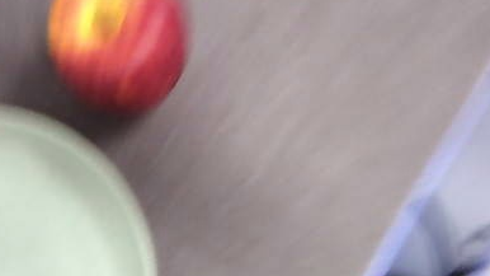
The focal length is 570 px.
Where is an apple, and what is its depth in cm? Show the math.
Position in the image: (118, 27)
Opposite edges: (48, 26), (185, 26)
Size in pixels = 185 − 48 = 137 px
Real size ≈ 6.5 cm
Distance from the camera = focal length × real size ÷ size in pixels = 570 × 6.5 ÷ 137 = 27.0 cm
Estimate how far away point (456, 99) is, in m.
0.308
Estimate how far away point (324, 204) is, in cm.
30.9
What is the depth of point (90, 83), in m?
0.273
